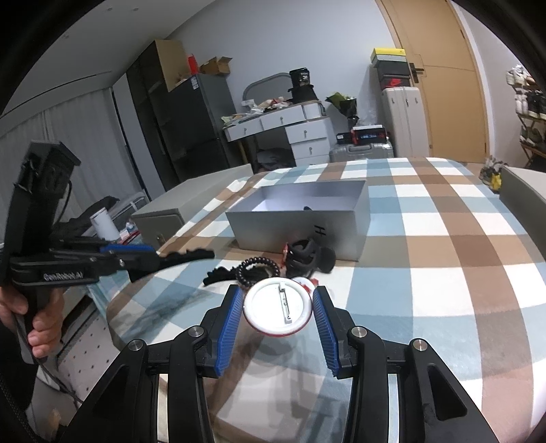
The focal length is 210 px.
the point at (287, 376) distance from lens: 13.6 centimeters
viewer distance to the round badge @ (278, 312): 11.8 centimeters
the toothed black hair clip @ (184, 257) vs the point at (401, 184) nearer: the toothed black hair clip @ (184, 257)
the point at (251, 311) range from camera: 11.6 centimeters
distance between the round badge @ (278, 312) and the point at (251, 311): 1.6 centimeters
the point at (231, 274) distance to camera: 25.8 centimeters
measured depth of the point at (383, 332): 14.4 centimeters
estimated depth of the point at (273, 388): 12.9 centimeters
